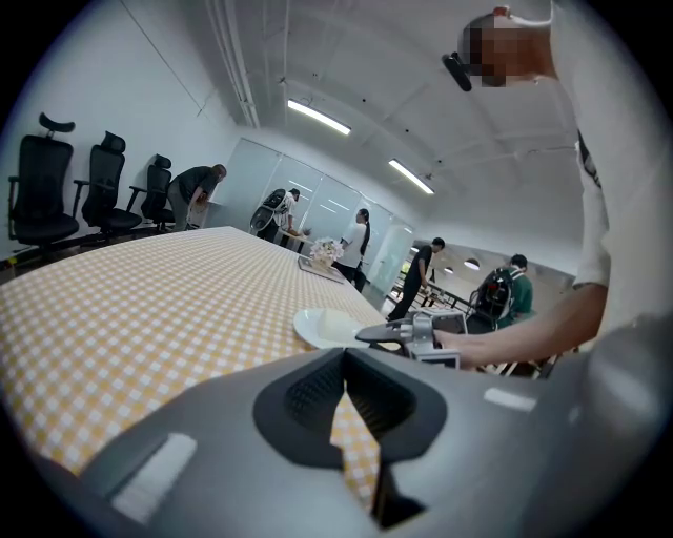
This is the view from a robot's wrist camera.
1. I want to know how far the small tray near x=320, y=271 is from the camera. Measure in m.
0.75 m
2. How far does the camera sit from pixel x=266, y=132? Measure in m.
2.74 m
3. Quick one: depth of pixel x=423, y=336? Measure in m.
0.21 m
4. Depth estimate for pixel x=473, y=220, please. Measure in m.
3.00 m
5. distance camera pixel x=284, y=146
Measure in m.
2.96 m
